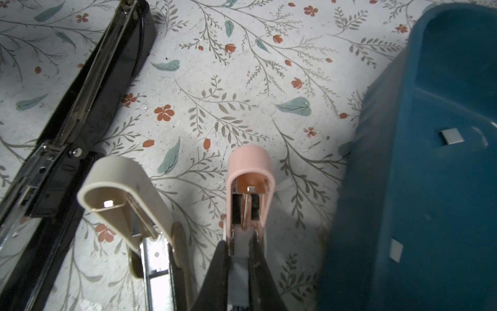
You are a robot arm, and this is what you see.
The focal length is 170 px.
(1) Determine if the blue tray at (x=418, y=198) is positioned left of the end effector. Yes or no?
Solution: no
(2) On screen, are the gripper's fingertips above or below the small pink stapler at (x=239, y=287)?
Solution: above
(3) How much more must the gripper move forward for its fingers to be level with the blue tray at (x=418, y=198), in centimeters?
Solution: 4.6 cm
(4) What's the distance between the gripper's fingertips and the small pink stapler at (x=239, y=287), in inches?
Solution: 0.6 in
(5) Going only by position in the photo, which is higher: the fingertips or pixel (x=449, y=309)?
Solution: the fingertips
